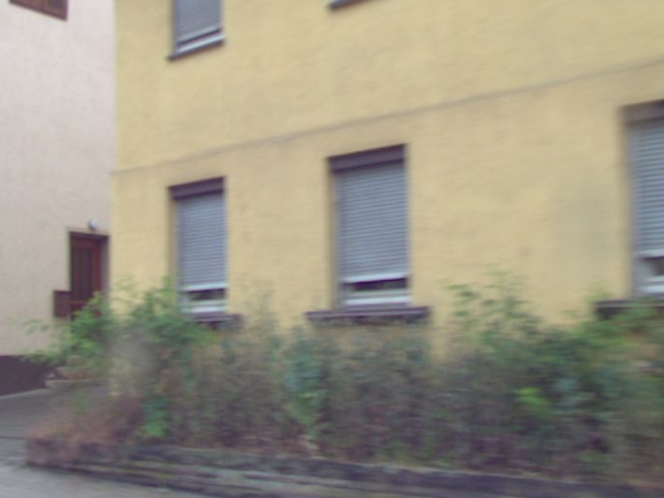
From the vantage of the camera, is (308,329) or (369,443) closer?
(369,443)

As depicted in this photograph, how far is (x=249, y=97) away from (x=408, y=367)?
3.09m

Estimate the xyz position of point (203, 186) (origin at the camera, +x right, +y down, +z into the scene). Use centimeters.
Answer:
(-126, -59, 963)

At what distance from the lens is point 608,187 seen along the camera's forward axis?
23.2 feet

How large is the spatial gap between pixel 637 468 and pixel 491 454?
3.02 feet

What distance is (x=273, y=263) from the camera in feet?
29.4

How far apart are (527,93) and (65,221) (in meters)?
11.3

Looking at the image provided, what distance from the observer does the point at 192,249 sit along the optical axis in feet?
32.1

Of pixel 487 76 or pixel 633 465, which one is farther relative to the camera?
pixel 487 76

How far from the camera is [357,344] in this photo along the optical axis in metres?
8.20

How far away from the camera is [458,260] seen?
7.76m

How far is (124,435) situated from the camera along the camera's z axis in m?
8.97

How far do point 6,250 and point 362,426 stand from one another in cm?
1019

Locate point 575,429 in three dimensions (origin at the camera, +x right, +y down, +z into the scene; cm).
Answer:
(153, 112, 649)

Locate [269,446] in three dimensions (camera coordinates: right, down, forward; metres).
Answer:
(-0.51, 1.54, 7.89)

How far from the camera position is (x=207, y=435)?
841cm

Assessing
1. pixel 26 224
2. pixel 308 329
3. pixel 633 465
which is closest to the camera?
pixel 633 465

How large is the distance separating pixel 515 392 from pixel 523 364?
190 millimetres

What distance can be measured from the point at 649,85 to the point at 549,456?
8.18ft

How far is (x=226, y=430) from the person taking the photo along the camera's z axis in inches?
326

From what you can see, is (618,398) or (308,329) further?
(308,329)

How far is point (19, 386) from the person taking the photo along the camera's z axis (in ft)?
52.0

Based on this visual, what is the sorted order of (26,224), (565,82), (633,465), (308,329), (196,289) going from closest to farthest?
(633,465)
(565,82)
(308,329)
(196,289)
(26,224)
